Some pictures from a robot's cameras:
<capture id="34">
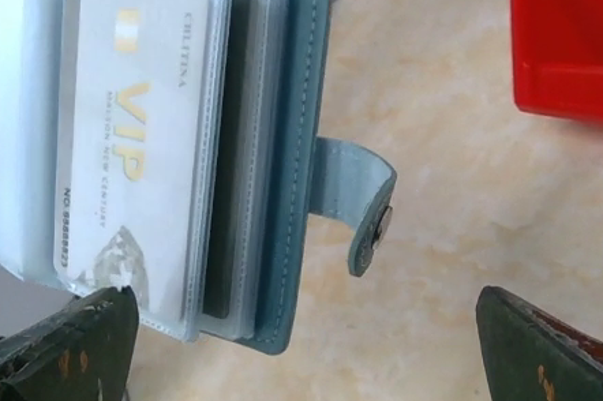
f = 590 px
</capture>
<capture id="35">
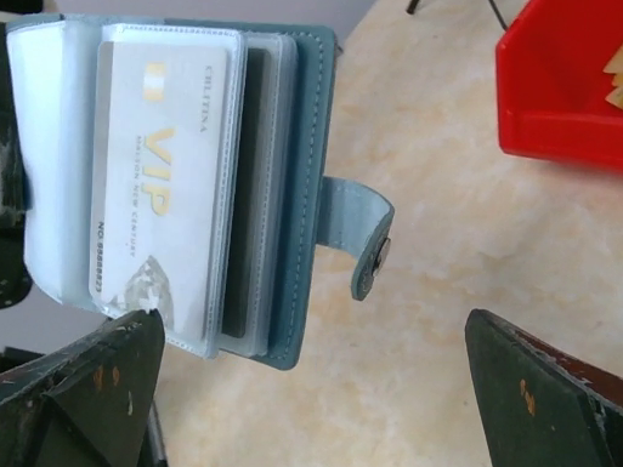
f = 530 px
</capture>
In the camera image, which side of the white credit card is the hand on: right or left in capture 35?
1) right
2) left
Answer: 1
